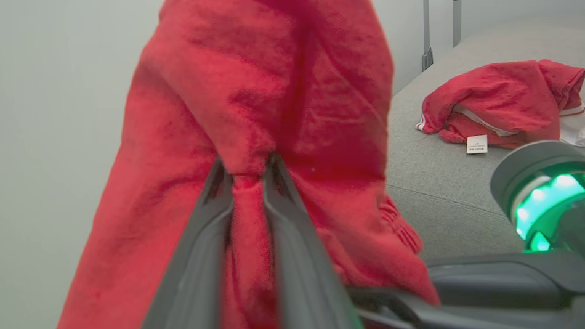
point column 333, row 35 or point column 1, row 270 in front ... Point column 333, row 35
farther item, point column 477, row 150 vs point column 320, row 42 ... Point column 477, row 150
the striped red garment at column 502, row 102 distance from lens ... 17.1in
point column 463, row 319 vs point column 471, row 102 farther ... Point column 471, row 102
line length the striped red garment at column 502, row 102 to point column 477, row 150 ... 2.9in
